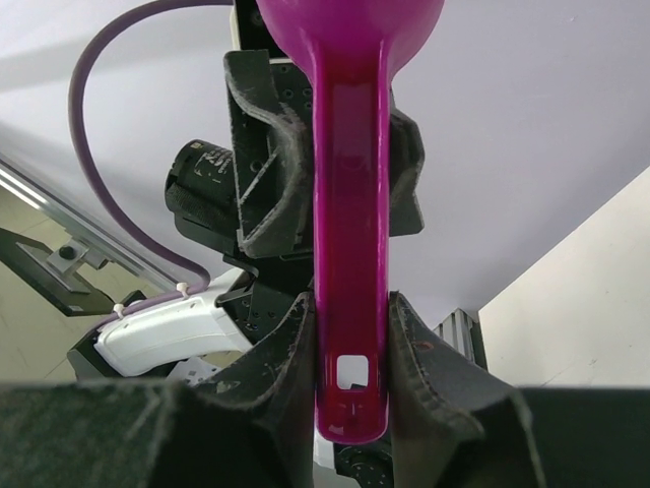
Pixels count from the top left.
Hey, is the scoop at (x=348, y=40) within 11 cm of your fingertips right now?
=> yes
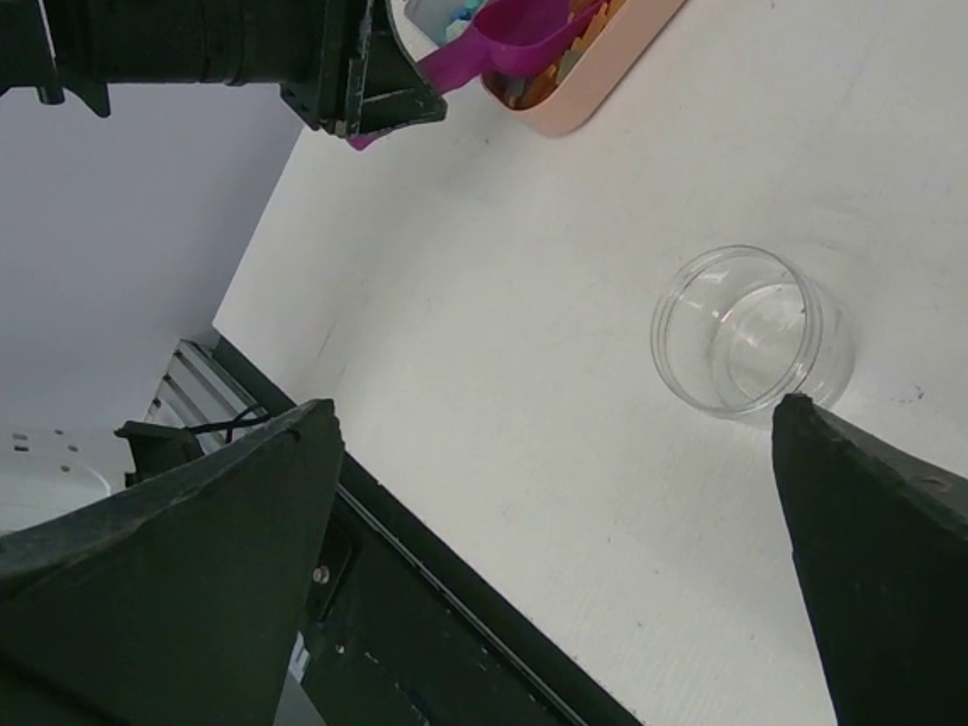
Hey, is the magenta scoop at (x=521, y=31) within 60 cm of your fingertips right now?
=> yes
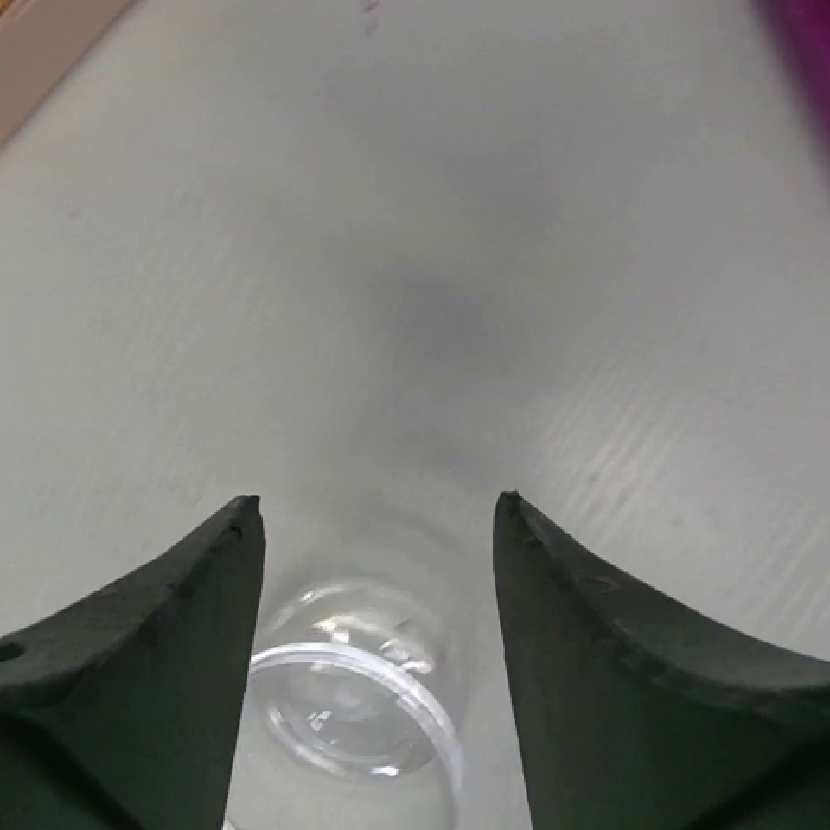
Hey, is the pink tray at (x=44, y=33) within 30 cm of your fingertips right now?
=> yes
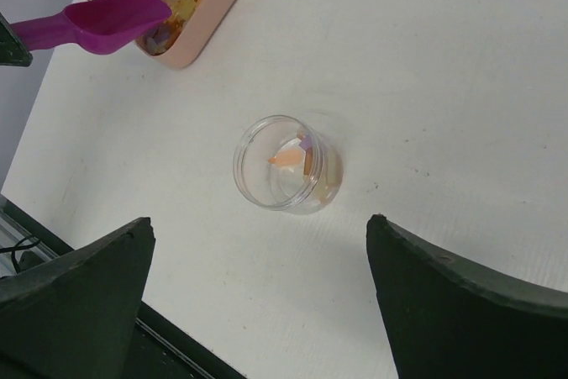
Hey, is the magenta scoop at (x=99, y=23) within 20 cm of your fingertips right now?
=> no
